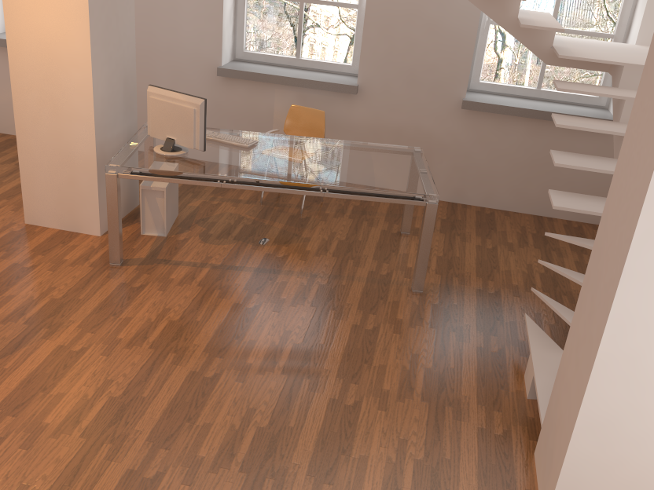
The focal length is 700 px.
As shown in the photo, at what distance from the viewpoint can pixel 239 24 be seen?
6.73 meters

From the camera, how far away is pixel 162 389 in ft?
12.3

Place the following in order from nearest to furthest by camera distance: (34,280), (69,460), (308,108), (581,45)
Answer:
1. (69,460)
2. (34,280)
3. (581,45)
4. (308,108)

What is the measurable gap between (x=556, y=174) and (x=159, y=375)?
420 cm

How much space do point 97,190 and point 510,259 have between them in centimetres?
327

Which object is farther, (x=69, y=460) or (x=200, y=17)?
(x=200, y=17)

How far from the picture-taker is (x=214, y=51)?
6.55m

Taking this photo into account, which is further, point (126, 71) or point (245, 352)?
point (126, 71)

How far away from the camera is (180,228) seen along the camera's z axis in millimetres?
5595

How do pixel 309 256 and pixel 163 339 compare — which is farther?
pixel 309 256

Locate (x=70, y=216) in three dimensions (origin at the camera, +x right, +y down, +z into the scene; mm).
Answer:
(-1961, -219, 5313)

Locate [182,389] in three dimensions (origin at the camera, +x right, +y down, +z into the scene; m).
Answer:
(-0.78, 0.78, 3.75)

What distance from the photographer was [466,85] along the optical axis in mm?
6241

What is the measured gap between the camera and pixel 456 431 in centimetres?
365

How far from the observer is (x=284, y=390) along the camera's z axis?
383 cm

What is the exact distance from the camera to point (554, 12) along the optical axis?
6181 mm

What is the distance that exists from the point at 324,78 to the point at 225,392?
3.64 meters

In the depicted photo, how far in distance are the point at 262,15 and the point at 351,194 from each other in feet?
14.9

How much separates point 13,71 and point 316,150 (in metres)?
2.23

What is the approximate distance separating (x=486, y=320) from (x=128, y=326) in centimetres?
234

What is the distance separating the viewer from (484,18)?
6.30m

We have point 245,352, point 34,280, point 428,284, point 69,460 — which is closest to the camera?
point 69,460

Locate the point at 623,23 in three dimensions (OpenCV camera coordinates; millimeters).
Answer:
(2587, -1929, 6101)
